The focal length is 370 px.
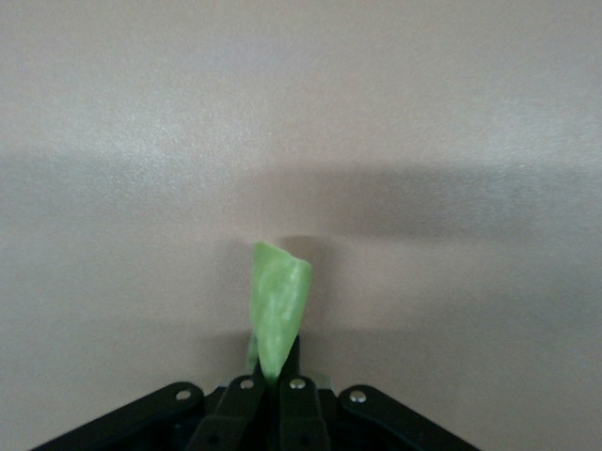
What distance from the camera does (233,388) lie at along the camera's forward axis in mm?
115

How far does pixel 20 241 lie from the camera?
0.498 feet

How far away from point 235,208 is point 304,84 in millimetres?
56

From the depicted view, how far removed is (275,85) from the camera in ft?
0.467

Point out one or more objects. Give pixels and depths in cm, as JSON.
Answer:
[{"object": "green lettuce", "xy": [279, 301], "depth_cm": 12.6}]

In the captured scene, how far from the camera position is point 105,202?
149 millimetres

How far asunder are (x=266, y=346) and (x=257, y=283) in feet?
0.073

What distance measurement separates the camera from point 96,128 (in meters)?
0.145

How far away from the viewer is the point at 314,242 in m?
0.149

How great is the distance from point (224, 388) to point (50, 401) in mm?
95

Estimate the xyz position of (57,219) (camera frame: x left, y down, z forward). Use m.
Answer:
(0.102, -0.004, 0.150)

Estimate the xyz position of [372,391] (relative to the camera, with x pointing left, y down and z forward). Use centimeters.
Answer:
(-2.1, 5.0, 11.2)

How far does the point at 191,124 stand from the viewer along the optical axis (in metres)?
0.145

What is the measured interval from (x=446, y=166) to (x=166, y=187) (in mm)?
113

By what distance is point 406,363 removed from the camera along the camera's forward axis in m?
0.155
